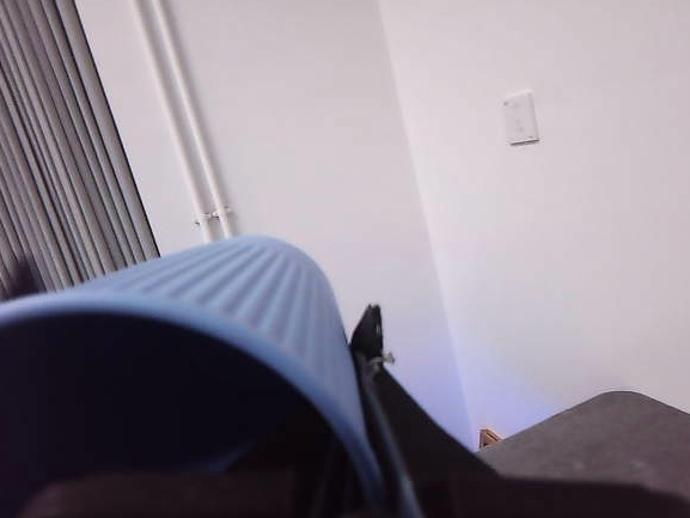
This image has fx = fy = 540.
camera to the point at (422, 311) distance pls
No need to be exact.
5 feet
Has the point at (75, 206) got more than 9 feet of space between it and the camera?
no
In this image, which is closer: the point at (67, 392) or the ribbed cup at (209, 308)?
the ribbed cup at (209, 308)
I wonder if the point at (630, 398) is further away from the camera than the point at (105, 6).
no
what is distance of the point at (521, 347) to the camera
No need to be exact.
4 feet
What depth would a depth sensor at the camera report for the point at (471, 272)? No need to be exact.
4 feet
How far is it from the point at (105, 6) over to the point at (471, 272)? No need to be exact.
3 feet
